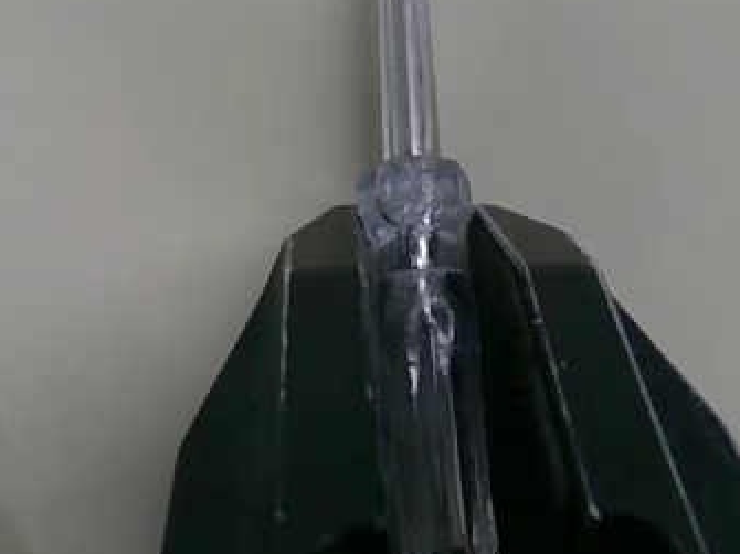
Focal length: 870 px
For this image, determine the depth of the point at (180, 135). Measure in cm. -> Roughly 11.1 cm.
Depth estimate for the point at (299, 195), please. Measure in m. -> I'd estimate 0.107 m.
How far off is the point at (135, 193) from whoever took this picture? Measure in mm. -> Roughly 108 mm.
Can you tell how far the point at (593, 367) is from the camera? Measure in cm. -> Depth: 6.6 cm.
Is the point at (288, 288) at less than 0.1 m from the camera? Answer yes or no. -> Yes
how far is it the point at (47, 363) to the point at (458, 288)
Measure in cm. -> My estimate is 4.8 cm.
